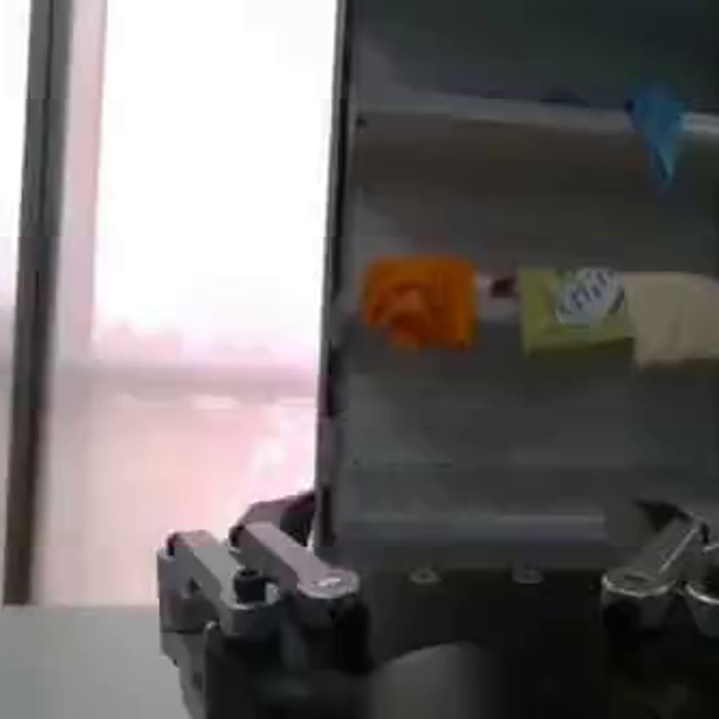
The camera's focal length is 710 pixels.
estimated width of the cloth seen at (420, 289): 7.2 inches
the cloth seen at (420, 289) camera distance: 45.2 inches
